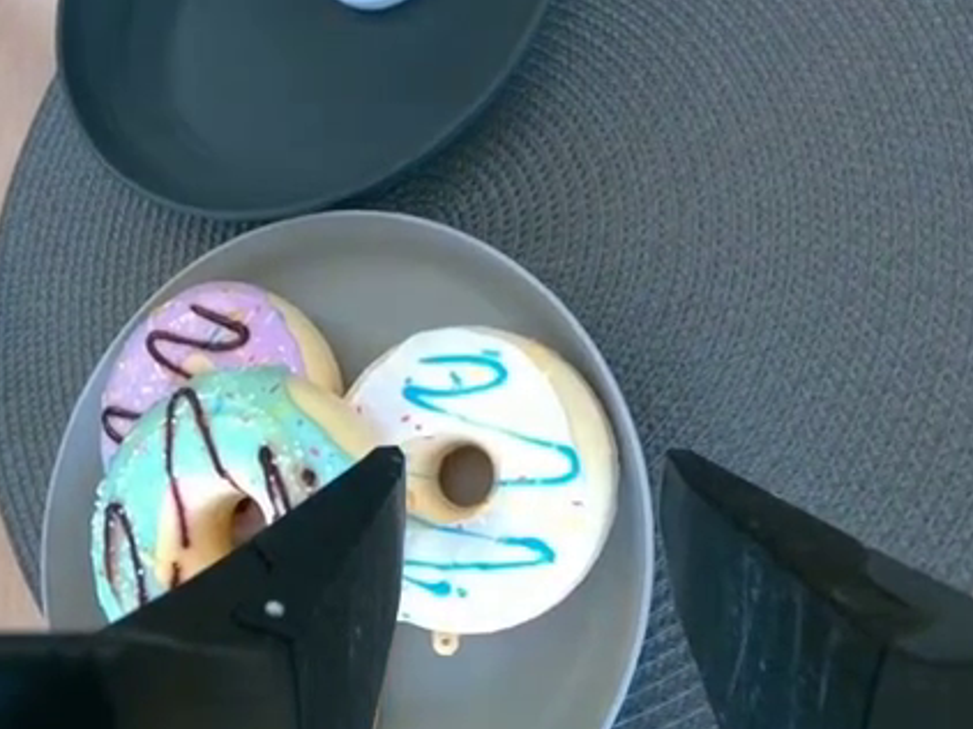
Query: how much further forward from the fingertips to the green donut at 222,499
(in cm) No need to be exact.
Result: 7
Query: So if I just push forward from here, do I pass within 4 cm of the pink donut at 210,347?
Result: nope
Query: Checking alignment with the green donut at 222,499: does the arm go left or right?
Result: left
Query: Estimate how much forward motion is left before the fingertips draw even with the white donut at 483,487. (in cm) No need to be exact.
Result: 8
Query: in my own camera frame should I move up or down so I'm pointing straight at the green donut at 222,499
Result: down
Query: 8.3 cm forward along the gripper axis — would that still leave it short of the pink donut at 210,347?
Result: yep
